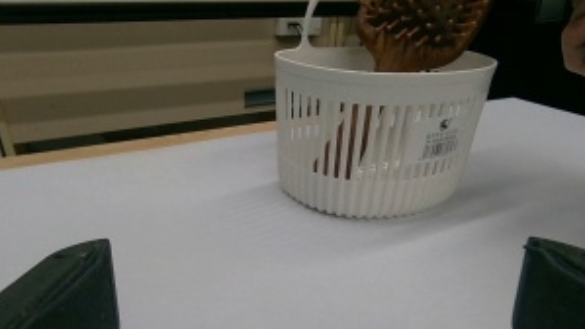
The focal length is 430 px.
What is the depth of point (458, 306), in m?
0.225
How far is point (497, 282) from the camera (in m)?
0.243
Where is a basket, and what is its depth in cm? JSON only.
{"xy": [376, 128], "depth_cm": 26.3}
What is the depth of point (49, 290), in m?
0.069
